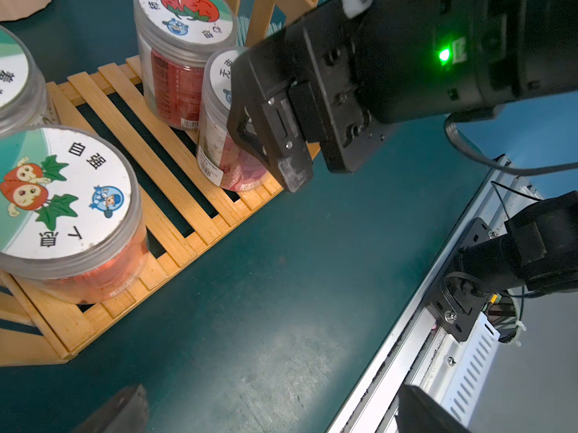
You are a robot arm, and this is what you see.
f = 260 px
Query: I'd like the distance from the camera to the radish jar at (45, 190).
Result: about 12.9 cm
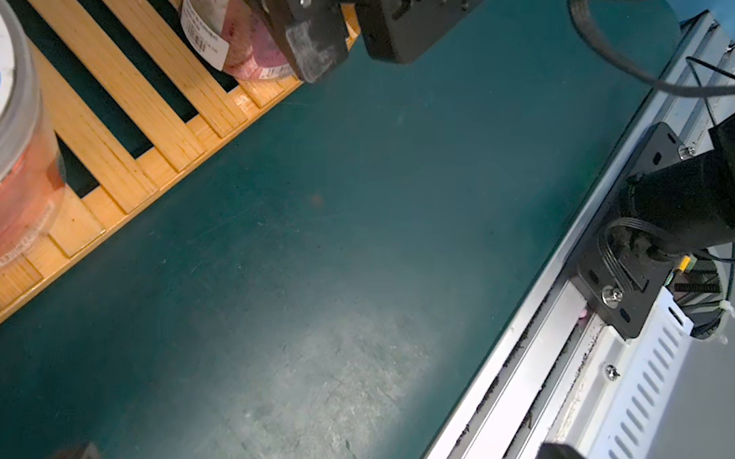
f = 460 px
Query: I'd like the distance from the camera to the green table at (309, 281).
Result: about 25.7 cm
